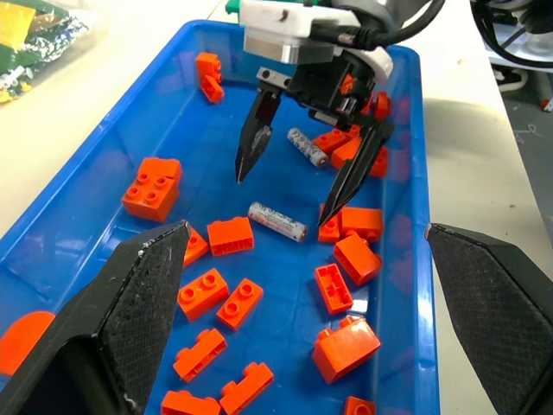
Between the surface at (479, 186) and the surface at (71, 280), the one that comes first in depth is the surface at (71, 280).
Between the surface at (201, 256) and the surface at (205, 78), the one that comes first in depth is the surface at (201, 256).
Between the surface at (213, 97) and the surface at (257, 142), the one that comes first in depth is the surface at (257, 142).
